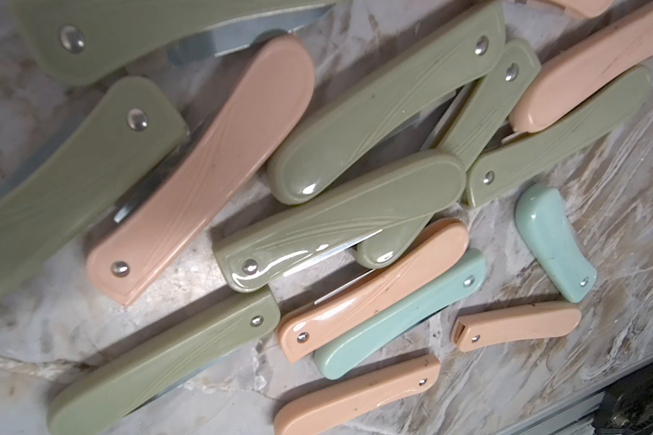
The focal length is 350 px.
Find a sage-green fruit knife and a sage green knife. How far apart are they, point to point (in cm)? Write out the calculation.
Sage-green fruit knife: pixel (159, 364), depth: about 13.5 cm
Sage green knife: pixel (457, 55), depth: about 12.2 cm
Difference in the image plane: about 15.0 cm
Depth difference = 13.5 - 12.2 = 1.3 cm
Distance = sqrt(difference in the image plane^2 + depth difference^2) = sqrt(15.0^2 + 1.3^2) = 15.1 cm
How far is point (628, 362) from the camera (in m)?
0.30
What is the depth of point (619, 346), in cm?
28.4
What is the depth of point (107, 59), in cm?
9.2
